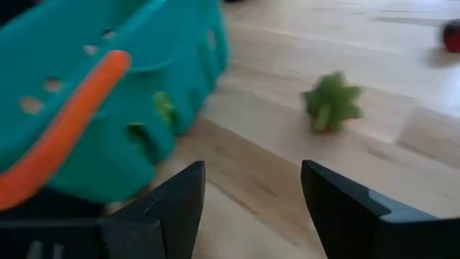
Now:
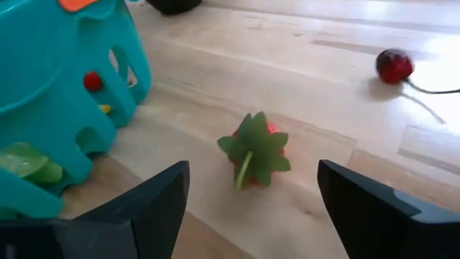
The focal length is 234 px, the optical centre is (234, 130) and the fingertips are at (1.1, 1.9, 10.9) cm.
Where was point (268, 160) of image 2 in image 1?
[342, 110]
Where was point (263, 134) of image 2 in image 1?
[337, 89]
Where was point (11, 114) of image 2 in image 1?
[161, 70]
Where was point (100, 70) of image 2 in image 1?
[204, 44]
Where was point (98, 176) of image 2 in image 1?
[194, 130]
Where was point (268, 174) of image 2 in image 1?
[341, 122]
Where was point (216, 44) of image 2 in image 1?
[281, 25]
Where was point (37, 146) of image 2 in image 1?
[170, 96]
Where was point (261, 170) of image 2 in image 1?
[335, 119]
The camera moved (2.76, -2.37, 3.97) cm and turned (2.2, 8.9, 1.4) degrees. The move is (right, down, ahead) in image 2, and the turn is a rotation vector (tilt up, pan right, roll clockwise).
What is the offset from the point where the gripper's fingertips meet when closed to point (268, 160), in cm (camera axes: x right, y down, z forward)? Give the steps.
Same point in image 1: (342, 110)
Lens distortion: small
Corrected for the turn = (342, 110) rotated by (-2.2, -8.9, -1.4) degrees = (300, 118)
Parallax in y = 118 - 160 = -42 px
Pixels from centre = 118 - 130 = -12 px
Depth = (focal length × move down - pixels from centre × move ahead) / parallax = (234 × (-2.37) - (-12) × 3.97) / (-42) = (-554.58 - (-47.64)) / (-42) = -506.94 / (-42) = 12.1 cm
Right of the camera = (x - centre x) × depth / focal length = (268 - 234) × 12.1 / 234 = 1.8 cm
Down from the camera = (y - centre y) × depth / focal length = (160 - 130) × 12.1 / 234 = 1.6 cm
Offset = (right, down, depth) - fingertips = (1.8, 1.6, 12.1) - (1.1, 1.9, 10.9) = (0.7, -0.3, 1.2) cm
Between the fingers? maybe
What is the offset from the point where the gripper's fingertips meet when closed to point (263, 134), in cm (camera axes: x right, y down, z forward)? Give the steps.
Same point in image 1: (337, 89)
Lens distortion: small
Corrected for the turn = (337, 89) rotated by (-2.2, -8.9, -1.4) degrees = (295, 98)
Parallax in y = 98 - 134 = -36 px
Pixels from centre = 98 - 130 = -32 px
Depth = (focal length × move down - pixels from centre × move ahead) / parallax = (234 × (-2.37) - (-32) × 3.97) / (-36) = (-554.58 - (-127.04)) / (-36) = -427.54 / (-36) = 11.9 cm
Right of the camera = (x - centre x) × depth / focal length = (263 - 234) × 11.9 / 234 = 1.5 cm
Down from the camera = (y - centre y) × depth / focal length = (134 - 130) × 11.9 / 234 = 0.2 cm
Offset = (right, down, depth) - fingertips = (1.5, 0.2, 11.9) - (1.1, 1.9, 10.9) = (0.4, -1.7, 1.0) cm
Between the fingers? maybe
